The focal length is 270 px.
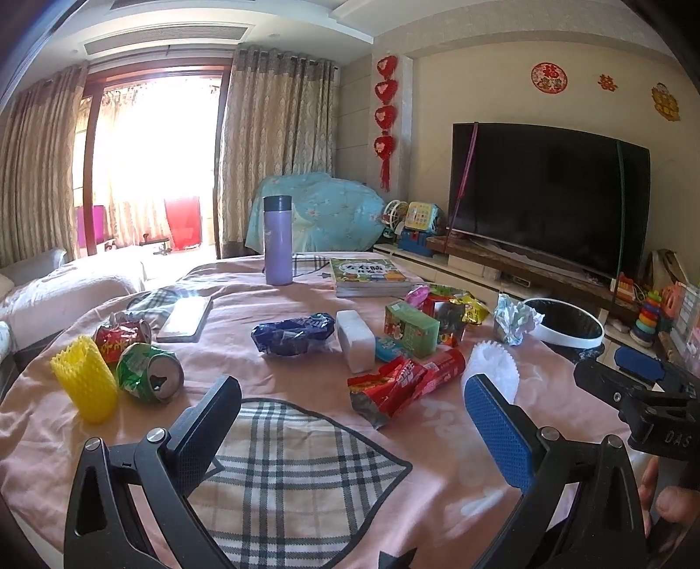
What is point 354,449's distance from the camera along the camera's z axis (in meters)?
0.221

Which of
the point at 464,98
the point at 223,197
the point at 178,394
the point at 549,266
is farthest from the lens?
the point at 223,197

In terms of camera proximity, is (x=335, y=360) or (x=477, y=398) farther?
(x=335, y=360)

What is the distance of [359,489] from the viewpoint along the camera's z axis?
18.2 cm

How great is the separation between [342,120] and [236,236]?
145.3 cm

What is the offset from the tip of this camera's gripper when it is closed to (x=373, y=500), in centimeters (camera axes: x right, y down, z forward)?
(1.6, 12.3, 4.2)

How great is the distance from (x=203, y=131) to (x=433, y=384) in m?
3.050

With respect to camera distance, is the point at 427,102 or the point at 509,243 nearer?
the point at 509,243

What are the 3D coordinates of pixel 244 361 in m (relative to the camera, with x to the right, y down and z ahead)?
(-0.144, 0.080, 0.334)

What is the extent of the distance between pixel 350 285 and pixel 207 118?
2.769 meters

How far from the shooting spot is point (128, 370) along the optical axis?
230 mm

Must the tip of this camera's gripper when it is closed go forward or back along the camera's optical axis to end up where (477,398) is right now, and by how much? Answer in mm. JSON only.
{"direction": "back", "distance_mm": 32}

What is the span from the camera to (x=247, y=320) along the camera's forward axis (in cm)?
42.8

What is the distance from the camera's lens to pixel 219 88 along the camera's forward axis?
61.46 inches

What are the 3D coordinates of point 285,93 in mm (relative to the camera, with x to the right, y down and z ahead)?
(-578, -1786, 1784)

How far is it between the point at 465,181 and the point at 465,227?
0.293 m

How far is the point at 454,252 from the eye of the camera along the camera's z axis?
1.353m

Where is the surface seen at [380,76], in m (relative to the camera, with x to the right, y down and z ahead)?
(0.214, -1.749, 1.567)

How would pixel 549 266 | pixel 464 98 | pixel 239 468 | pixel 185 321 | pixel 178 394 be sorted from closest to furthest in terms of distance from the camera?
pixel 239 468 < pixel 178 394 < pixel 185 321 < pixel 549 266 < pixel 464 98

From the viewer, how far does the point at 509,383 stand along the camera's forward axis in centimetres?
23.9

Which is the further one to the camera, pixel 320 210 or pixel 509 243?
pixel 320 210

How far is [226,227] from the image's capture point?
196.8cm

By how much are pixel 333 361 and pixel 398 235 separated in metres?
1.532

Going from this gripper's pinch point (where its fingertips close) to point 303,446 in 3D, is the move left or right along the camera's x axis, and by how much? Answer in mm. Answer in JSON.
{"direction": "left", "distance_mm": 45}

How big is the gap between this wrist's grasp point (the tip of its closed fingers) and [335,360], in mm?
224

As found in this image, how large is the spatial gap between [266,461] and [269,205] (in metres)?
0.482

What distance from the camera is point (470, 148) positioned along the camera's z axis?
1.231 meters
